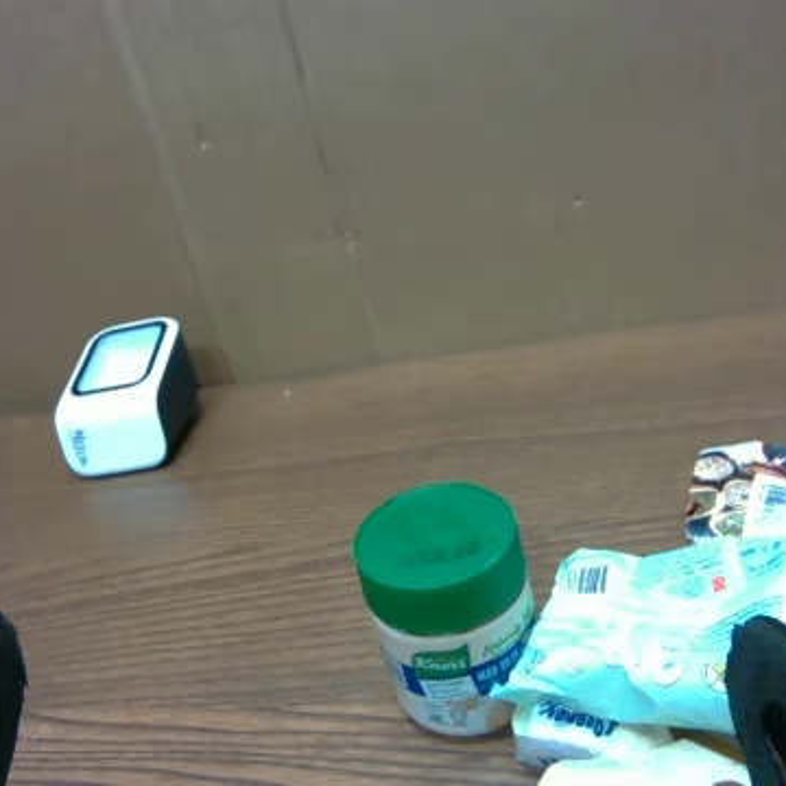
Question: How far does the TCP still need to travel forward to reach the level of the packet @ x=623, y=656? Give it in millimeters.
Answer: Roughly 111 mm ahead of the tips.

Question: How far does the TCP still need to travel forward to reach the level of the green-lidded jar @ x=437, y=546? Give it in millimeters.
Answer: Roughly 150 mm ahead of the tips.

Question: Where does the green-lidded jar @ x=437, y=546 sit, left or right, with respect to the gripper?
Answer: Right, no doubt.

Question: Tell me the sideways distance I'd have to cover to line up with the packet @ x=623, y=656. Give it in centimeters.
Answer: Maybe 7.9 cm right.

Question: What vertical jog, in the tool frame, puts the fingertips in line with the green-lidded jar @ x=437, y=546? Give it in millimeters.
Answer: It's 96 mm down in the gripper's frame.

